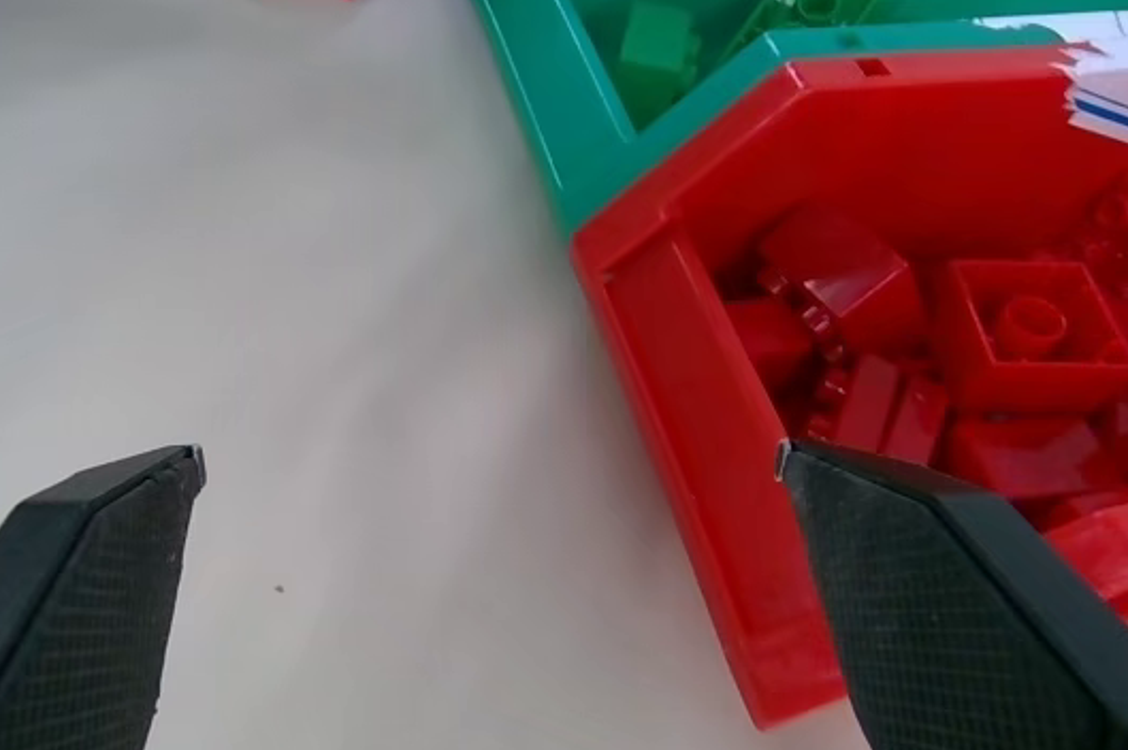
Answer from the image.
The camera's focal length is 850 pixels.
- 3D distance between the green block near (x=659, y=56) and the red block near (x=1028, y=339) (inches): 5.0
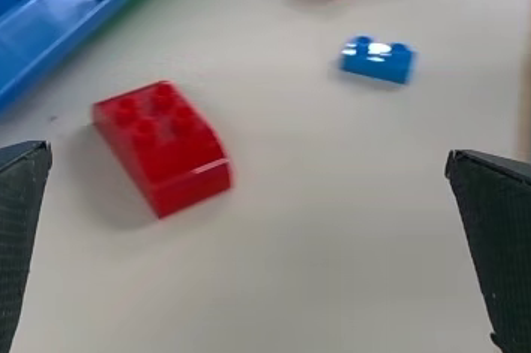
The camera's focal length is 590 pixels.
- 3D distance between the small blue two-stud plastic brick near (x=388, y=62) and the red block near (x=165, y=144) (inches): 4.5
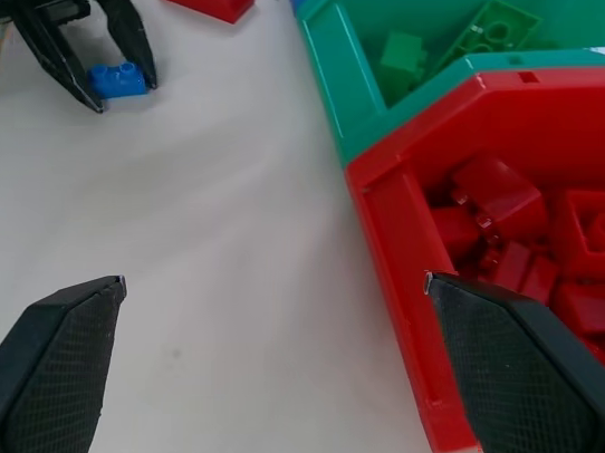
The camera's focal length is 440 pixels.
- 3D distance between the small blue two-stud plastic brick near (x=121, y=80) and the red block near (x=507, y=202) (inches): 8.1
